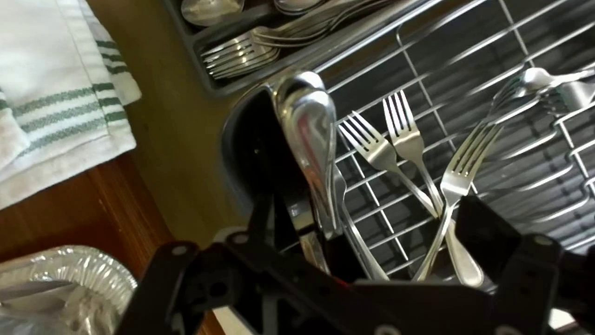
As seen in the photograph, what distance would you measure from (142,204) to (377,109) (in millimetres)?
216

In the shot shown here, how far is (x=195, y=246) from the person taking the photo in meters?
0.110

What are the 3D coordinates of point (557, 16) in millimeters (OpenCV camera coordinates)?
(230, -137, 306)

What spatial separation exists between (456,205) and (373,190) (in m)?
0.076

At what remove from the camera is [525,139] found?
1.008ft

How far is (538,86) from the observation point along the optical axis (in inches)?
11.65

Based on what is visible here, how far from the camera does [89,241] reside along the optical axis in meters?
0.246

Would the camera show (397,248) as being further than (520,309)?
Yes

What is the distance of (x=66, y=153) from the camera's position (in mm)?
236

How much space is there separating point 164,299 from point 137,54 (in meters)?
0.373

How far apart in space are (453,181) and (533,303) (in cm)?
24.5

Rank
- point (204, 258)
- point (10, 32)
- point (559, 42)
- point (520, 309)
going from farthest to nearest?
point (559, 42) → point (10, 32) → point (204, 258) → point (520, 309)

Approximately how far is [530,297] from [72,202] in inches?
10.69

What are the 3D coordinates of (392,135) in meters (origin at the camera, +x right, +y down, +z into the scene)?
(0.084, -0.031, 0.313)

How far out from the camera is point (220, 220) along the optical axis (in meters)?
0.400

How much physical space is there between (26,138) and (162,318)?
0.697 ft

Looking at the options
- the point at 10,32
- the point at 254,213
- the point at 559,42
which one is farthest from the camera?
the point at 559,42

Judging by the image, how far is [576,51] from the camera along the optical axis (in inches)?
11.95

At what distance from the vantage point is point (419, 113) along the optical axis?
31.4 cm

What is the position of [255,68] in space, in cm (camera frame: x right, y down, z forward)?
(-4.6, -10.4, 35.0)

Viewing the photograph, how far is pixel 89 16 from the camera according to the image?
265 mm

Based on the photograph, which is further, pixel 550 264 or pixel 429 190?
pixel 429 190

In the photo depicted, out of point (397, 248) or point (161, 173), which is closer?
point (397, 248)
